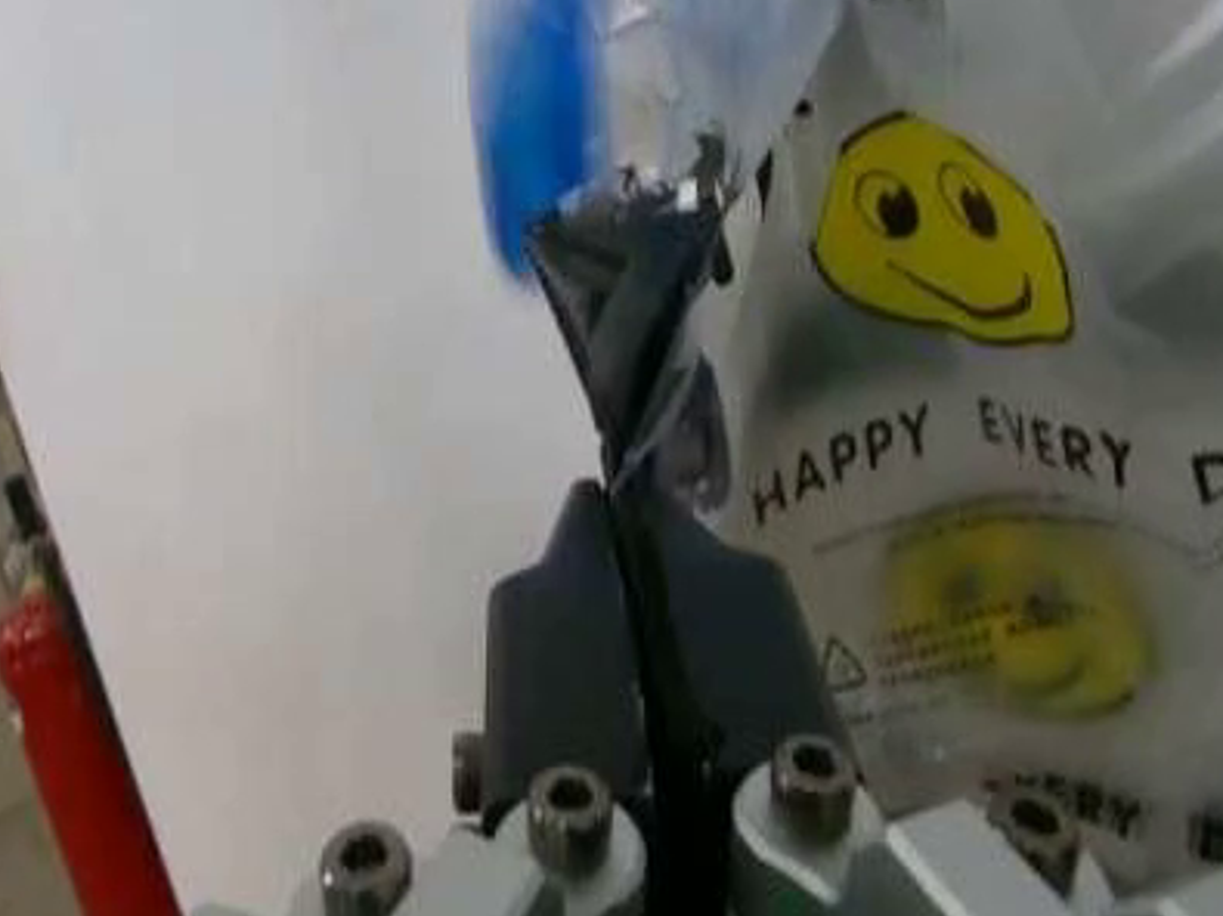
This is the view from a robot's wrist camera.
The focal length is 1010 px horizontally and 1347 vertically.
Physically, the yellow smiley at pixel x=930, y=239 is about 3.3 in in length.
In camera coordinates, the yellow smiley at pixel x=930, y=239 has a depth of 14.1 in.
